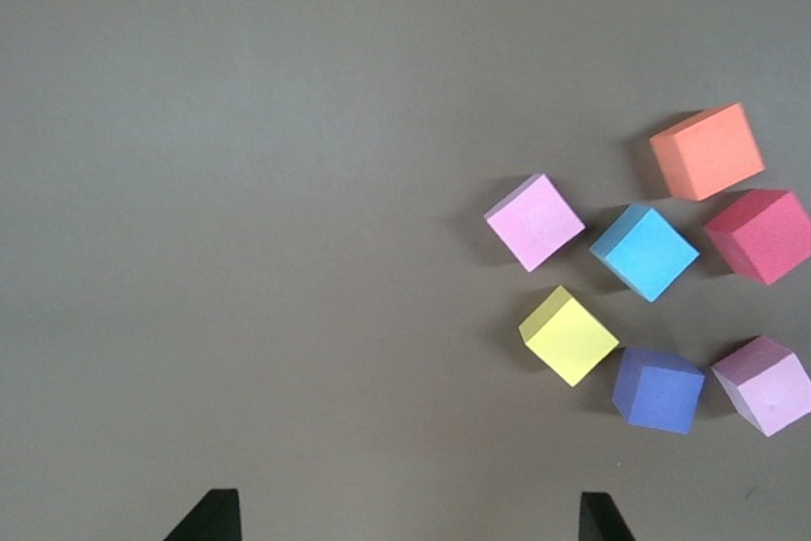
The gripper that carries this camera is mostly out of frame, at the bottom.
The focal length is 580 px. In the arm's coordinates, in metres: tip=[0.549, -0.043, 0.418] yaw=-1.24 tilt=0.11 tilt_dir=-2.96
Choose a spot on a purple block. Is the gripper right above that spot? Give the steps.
Purple block: pixel (657, 390)
Where the gripper would land: (442, 287)
Error right in the picture ≈ 0.201 m
Error up in the picture ≈ -0.091 m
Picture right, in the arm's axes = (cos(yaw), sin(yaw)) = (cos(-1.24), sin(-1.24)) = (0.325, -0.946)
Picture up, in the arm's axes = (-sin(yaw), cos(yaw)) = (0.946, 0.325)
Move = error right × picture right + error up × picture up = 0.201 × (0.325, -0.946) + (-0.091) × (0.946, 0.325) = (-0.021, -0.220) m
Target = tip + move = (0.549, -0.043) + (-0.021, -0.220) = (0.528, -0.263) m
Length of the move = √((-0.021)² + (-0.220)²) = 0.221 m
Lined up (within 0.02 m)? 0.221 ≥ 0.02, so no
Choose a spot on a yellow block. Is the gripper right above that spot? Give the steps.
Yellow block: pixel (565, 336)
Where the gripper would land: (442, 287)
Error right in the picture ≈ 0.112 m
Error up in the picture ≈ -0.037 m
Picture right, in the arm's axes = (cos(yaw), sin(yaw)) = (cos(-1.24), sin(-1.24)) = (0.325, -0.946)
Picture up, in the arm's axes = (-sin(yaw), cos(yaw)) = (0.946, 0.325)
Move = error right × picture right + error up × picture up = 0.112 × (0.325, -0.946) + (-0.037) × (0.946, 0.325) = (0.001, -0.118) m
Target = tip + move = (0.549, -0.043) + (0.001, -0.118) = (0.550, -0.161) m
Length of the move = √(0.001² + (-0.118)²) = 0.118 m
Lined up (within 0.02 m)? 0.118 ≥ 0.02, so no
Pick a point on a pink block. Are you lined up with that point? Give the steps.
Pink block: pixel (535, 222)
Where the gripper would land: (442, 287)
Error right in the picture ≈ 0.083 m
Error up in the picture ≈ 0.068 m
Picture right, in the arm's axes = (cos(yaw), sin(yaw)) = (cos(-1.24), sin(-1.24)) = (0.325, -0.946)
Picture up, in the arm's axes = (-sin(yaw), cos(yaw)) = (0.946, 0.325)
Move = error right × picture right + error up × picture up = 0.083 × (0.325, -0.946) + 0.068 × (0.946, 0.325) = (0.091, -0.056) m
Target = tip + move = (0.549, -0.043) + (0.091, -0.056) = (0.640, -0.099) m
Length of the move = √(0.091² + (-0.056)²) = 0.107 m
Lined up (within 0.02 m)? 0.107 ≥ 0.02, so no
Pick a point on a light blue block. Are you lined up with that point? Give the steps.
Light blue block: pixel (640, 247)
Where the gripper would land: (442, 287)
Error right in the picture ≈ 0.178 m
Error up in the picture ≈ 0.044 m
Picture right, in the arm's axes = (cos(yaw), sin(yaw)) = (cos(-1.24), sin(-1.24)) = (0.325, -0.946)
Picture up, in the arm's axes = (-sin(yaw), cos(yaw)) = (0.946, 0.325)
Move = error right × picture right + error up × picture up = 0.178 × (0.325, -0.946) + 0.044 × (0.946, 0.325) = (0.099, -0.154) m
Target = tip + move = (0.549, -0.043) + (0.099, -0.154) = (0.648, -0.197) m
Length of the move = √(0.099² + (-0.154)²) = 0.183 m
Lined up (within 0.02 m)? 0.183 ≥ 0.02, so no
